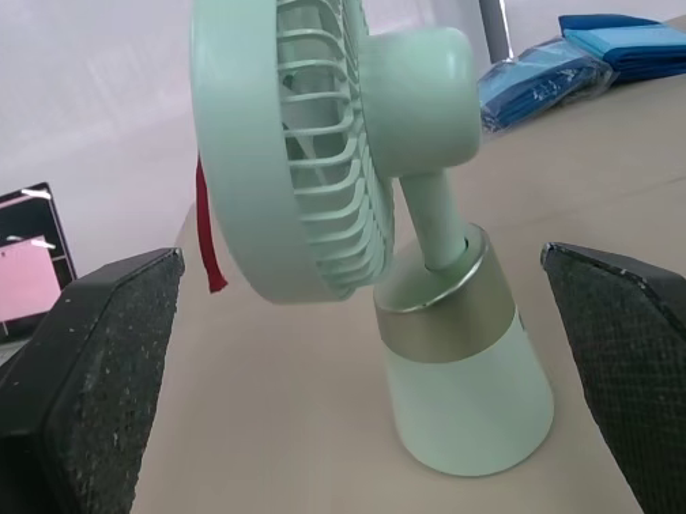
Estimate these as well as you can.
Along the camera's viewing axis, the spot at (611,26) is 57 centimetres out.
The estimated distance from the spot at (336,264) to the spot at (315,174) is 3 centimetres.
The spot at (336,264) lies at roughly 15 centimetres from the camera.
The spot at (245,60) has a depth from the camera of 12 centimetres.
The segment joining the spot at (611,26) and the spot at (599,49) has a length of 7 centimetres.
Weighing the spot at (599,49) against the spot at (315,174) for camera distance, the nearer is the spot at (315,174).
